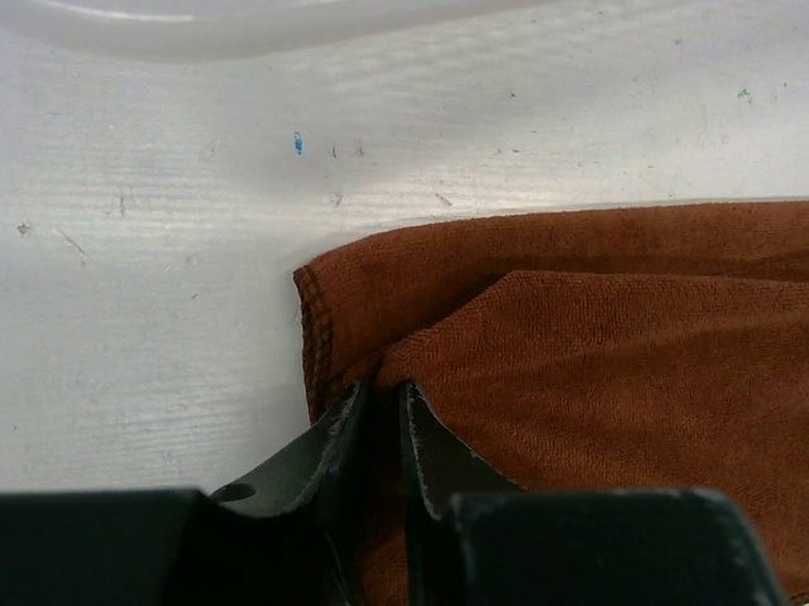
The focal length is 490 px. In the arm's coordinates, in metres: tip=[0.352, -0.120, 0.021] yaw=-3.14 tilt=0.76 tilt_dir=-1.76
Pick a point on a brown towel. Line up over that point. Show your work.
Brown towel: pixel (602, 347)
Going straight down, the gripper lands at: (385, 388)
Error right in the picture ≈ 0.070 m
Error up in the picture ≈ 0.011 m
Picture right, in the arm's axes = (cos(yaw), sin(yaw)) = (cos(-3.14), sin(-3.14)) = (-1.000, -0.002)
Picture up, in the arm's axes = (-sin(yaw), cos(yaw)) = (0.002, -1.000)
Move = error right × picture right + error up × picture up = 0.070 × (-1.000, -0.002) + 0.011 × (0.002, -1.000) = (-0.070, -0.011) m
Target = tip + move = (0.352, -0.120) + (-0.070, -0.011) = (0.282, -0.131) m
Distance to move = √((-0.070)² + (-0.011)²) = 0.071 m
Lined up already (within 0.02 m)? 0.071 ≥ 0.02, so no
